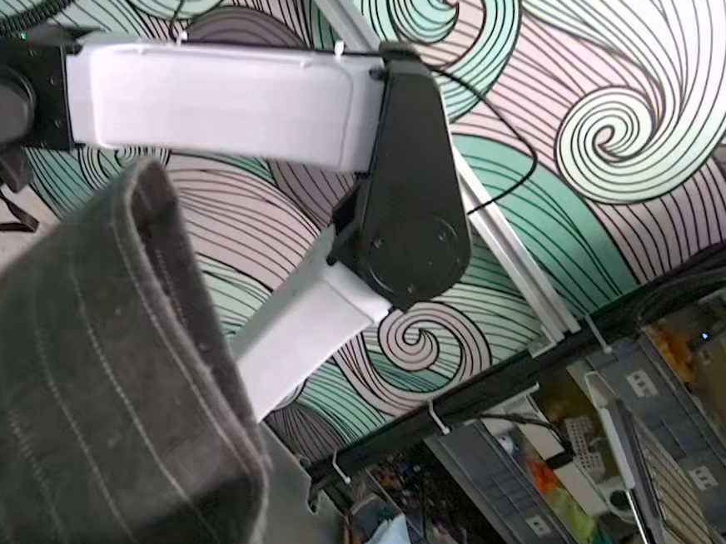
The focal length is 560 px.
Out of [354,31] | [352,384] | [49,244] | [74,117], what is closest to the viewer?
[49,244]

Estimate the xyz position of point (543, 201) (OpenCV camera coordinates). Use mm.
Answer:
(189, -71, 719)

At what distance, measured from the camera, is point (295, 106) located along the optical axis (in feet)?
1.04

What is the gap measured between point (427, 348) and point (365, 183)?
0.50 m

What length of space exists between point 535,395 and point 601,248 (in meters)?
0.19

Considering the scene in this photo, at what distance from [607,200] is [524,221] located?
0.268ft

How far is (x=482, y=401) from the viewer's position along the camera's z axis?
783 millimetres

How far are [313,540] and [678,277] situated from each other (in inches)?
20.32

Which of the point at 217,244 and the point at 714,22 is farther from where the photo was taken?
the point at 217,244

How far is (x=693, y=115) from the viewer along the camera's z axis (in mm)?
687

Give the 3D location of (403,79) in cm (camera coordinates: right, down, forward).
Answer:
(1.6, -8.8, 29.9)

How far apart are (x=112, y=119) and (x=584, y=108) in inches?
20.76

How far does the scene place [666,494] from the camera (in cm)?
70.2

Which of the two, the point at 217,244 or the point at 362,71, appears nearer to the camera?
the point at 362,71

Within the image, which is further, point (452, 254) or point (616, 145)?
point (616, 145)

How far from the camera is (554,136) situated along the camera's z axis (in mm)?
694

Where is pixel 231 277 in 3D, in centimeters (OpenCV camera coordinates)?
(-18.8, 0.8, 77.2)

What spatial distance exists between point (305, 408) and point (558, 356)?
1.096 ft

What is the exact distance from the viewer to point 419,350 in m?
0.79

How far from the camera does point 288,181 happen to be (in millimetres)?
733

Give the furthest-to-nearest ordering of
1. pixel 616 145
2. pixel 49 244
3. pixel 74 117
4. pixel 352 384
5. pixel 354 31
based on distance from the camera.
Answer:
pixel 352 384
pixel 616 145
pixel 354 31
pixel 74 117
pixel 49 244

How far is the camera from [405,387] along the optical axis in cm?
81.5

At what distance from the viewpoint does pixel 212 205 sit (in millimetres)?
739
